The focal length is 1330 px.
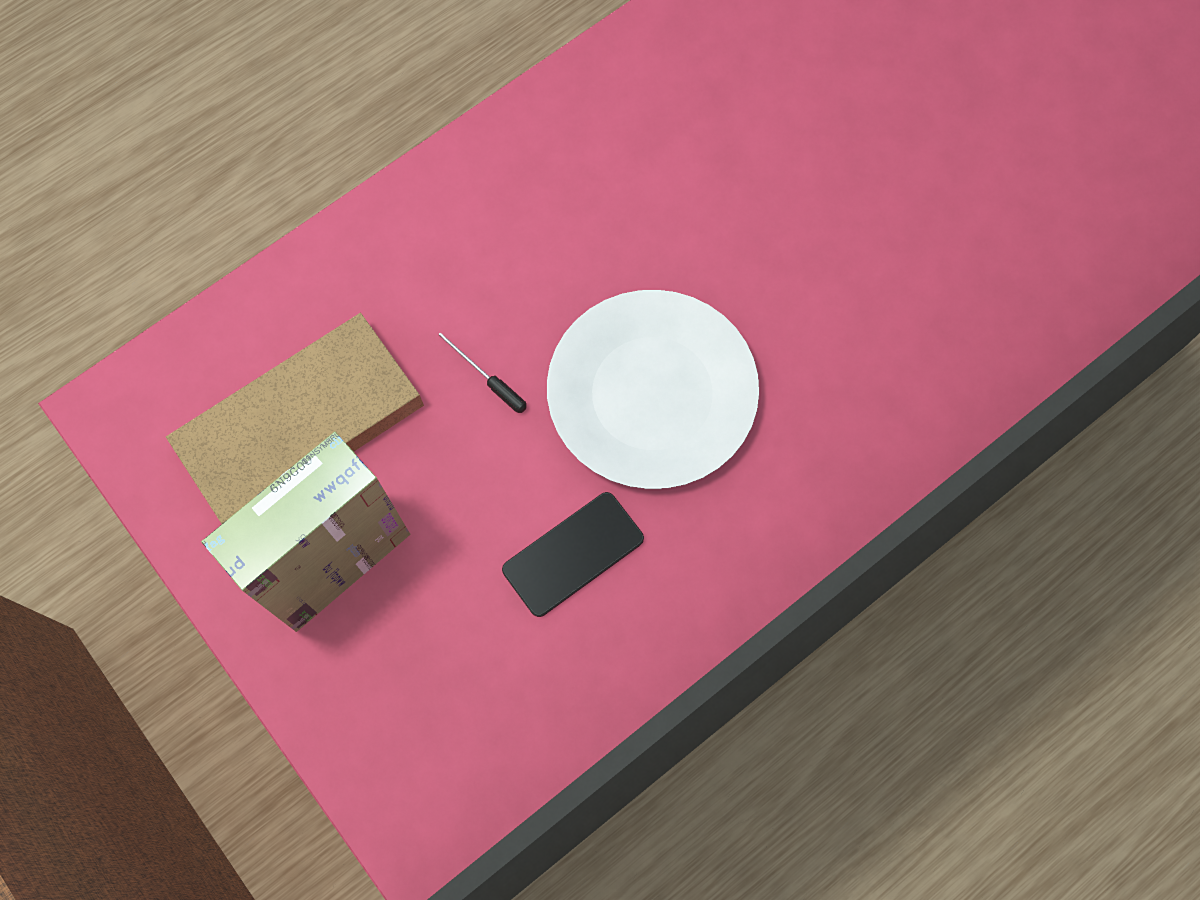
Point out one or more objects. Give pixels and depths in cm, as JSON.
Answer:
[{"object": "box", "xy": [309, 534], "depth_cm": 125.3}, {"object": "phone", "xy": [572, 554], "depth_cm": 146.1}]

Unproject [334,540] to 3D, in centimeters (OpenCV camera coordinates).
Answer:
(-26.2, 8.9, 131.5)

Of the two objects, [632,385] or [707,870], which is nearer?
[632,385]

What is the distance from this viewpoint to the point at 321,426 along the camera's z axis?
1.480 metres

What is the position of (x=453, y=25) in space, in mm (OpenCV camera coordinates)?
(-270, -783, 2454)

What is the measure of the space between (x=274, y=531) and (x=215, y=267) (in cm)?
118.3

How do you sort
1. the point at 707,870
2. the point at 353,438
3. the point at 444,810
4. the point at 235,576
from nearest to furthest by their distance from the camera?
the point at 235,576
the point at 444,810
the point at 353,438
the point at 707,870

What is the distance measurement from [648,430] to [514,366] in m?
0.174

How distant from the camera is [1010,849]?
1.998m

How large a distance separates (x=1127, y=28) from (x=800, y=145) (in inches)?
17.64

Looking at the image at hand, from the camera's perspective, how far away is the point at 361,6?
246.8 centimetres

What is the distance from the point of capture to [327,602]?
1446 millimetres

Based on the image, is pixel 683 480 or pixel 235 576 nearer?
pixel 235 576

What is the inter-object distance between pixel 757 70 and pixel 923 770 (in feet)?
3.535

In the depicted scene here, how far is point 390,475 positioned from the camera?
1500 mm

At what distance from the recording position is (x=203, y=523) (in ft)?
4.874

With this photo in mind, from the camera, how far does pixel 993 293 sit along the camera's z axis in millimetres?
1560

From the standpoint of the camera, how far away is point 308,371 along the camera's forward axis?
1500 mm
